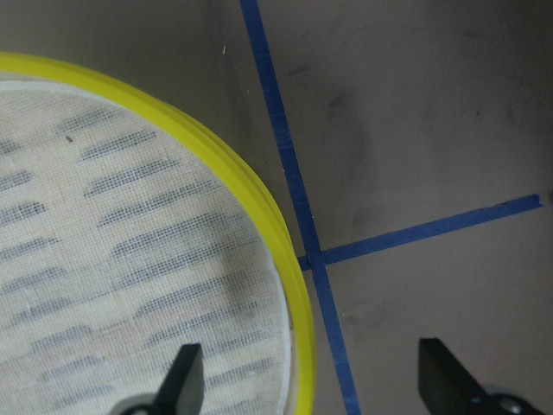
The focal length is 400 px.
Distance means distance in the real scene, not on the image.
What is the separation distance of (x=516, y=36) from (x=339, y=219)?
6.29 inches

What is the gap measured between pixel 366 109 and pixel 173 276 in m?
0.16

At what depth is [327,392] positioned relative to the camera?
0.28m

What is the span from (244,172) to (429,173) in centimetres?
16.4

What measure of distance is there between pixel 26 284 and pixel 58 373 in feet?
0.13

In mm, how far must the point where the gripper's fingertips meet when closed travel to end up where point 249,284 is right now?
37

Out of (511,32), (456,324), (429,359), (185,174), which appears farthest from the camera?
(456,324)

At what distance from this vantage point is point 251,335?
0.17m

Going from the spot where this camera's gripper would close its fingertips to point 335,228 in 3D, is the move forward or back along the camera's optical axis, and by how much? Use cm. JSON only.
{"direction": "forward", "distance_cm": 10.2}

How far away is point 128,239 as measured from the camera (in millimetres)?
168

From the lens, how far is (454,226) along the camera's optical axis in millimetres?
264

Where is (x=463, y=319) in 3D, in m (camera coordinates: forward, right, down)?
(0.273, 0.125, 0.079)

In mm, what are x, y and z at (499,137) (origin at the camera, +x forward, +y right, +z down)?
(258, 141, -44)

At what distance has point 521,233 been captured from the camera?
267 mm

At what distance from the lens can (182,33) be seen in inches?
9.50

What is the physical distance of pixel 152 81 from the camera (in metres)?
0.24

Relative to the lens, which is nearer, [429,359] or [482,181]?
[429,359]

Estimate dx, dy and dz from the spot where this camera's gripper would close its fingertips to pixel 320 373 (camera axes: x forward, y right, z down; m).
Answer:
(0.114, 0.016, 0.055)

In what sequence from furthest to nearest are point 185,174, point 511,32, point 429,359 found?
point 511,32
point 185,174
point 429,359

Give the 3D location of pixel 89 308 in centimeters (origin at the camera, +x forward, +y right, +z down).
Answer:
(17.0, -8.2, 4.4)

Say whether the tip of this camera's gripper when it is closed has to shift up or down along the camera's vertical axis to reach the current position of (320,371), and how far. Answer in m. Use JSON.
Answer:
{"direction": "down", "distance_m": 0.054}

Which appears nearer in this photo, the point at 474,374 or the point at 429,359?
the point at 429,359

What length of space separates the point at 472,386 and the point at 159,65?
0.23 meters

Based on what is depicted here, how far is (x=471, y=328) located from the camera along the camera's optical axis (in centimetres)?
27.4

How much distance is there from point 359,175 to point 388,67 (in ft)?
0.23

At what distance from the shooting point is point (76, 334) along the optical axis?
17.2 centimetres

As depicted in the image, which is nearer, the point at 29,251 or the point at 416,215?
the point at 29,251
